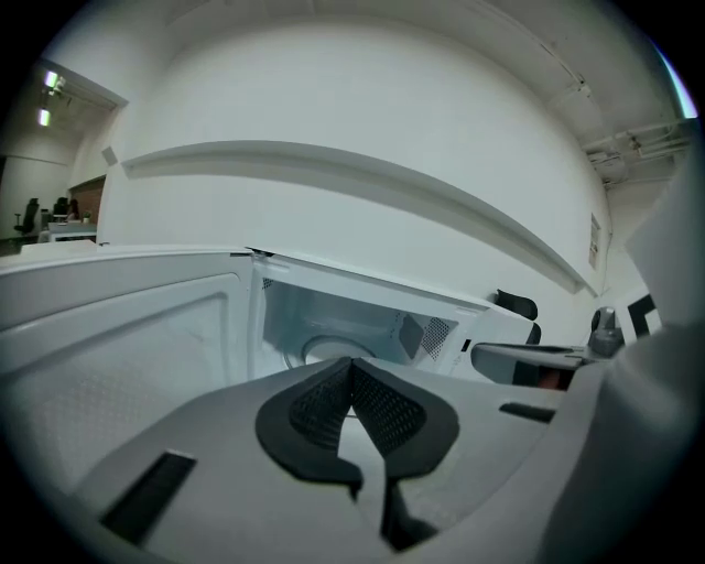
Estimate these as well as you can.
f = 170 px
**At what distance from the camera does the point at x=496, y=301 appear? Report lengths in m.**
0.862

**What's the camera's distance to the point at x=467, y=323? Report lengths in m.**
0.214

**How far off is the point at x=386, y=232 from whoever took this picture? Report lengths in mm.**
859

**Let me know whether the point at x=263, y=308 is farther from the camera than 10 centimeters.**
yes

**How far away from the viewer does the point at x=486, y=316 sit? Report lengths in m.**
0.207

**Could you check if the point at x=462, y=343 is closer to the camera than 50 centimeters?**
yes

